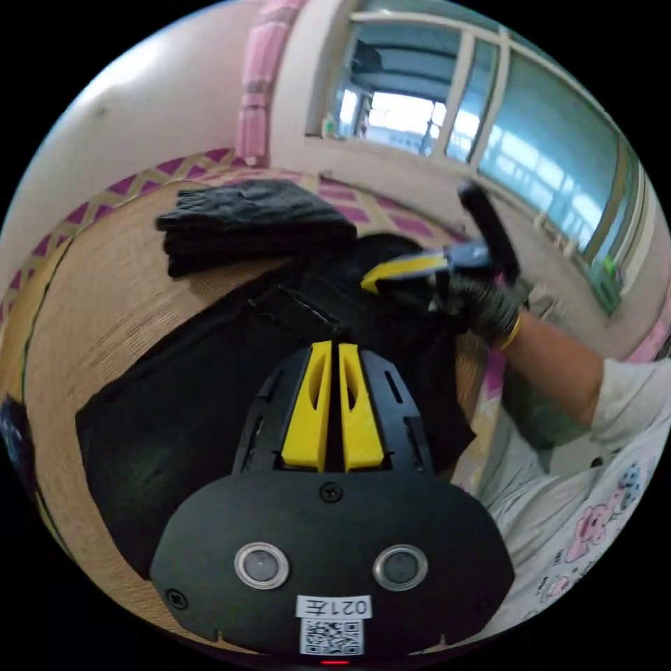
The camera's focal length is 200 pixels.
1. Guess how far the surface at (189,259) is from the lens. Give it in cm. Digits only.
26.3
2. I need to know: is the surface at (329,213) over 80 centimetres from the camera? Reply YES or NO.
NO
3. In this picture, how far from the camera is the surface at (186,284)? Give it in cm. Digits only.
25.2
